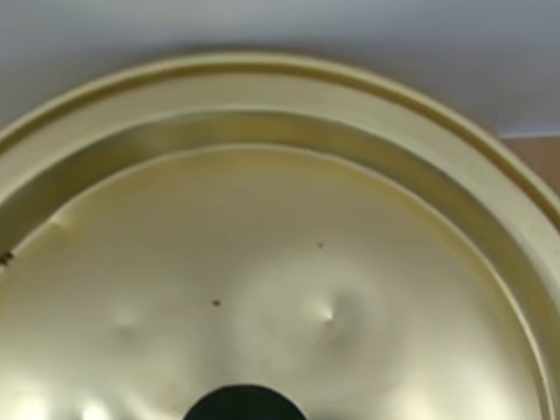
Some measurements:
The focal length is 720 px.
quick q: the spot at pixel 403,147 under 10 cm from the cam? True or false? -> False.
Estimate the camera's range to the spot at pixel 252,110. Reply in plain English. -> Roughly 16.0 cm from the viewpoint.
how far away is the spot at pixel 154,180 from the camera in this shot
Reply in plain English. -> Estimated at 16.5 cm.
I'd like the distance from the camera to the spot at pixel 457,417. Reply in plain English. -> Around 14.9 cm.
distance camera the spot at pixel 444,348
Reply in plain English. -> It's 15.2 cm away.
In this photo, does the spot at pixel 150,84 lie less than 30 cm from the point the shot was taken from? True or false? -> True.
